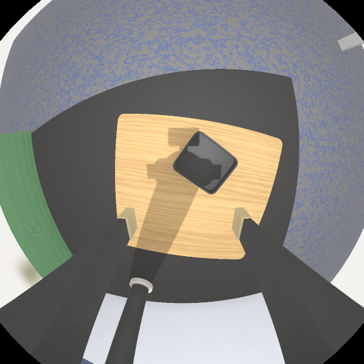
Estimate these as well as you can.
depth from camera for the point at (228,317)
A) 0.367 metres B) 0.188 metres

A

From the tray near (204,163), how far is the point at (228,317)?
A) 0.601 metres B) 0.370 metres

A

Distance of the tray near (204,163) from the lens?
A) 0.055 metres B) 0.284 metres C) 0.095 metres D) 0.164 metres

B

